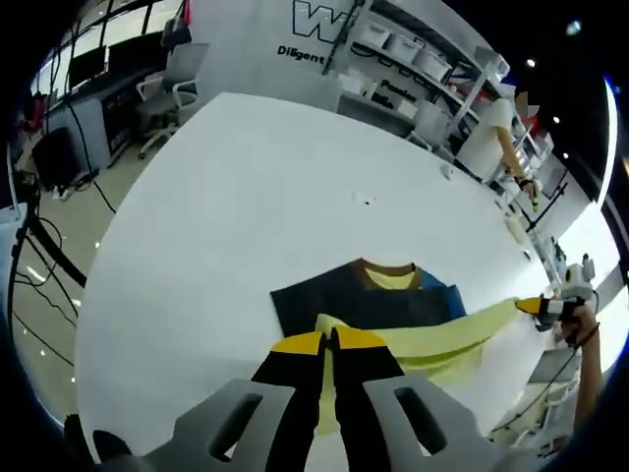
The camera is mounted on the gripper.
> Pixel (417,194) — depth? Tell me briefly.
Pixel (417,194) sits 21.6 inches from the camera.
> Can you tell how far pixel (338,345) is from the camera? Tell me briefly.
Pixel (338,345) has a depth from the camera of 3.5 inches.
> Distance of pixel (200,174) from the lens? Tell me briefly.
The photo places pixel (200,174) at a depth of 13.9 inches.
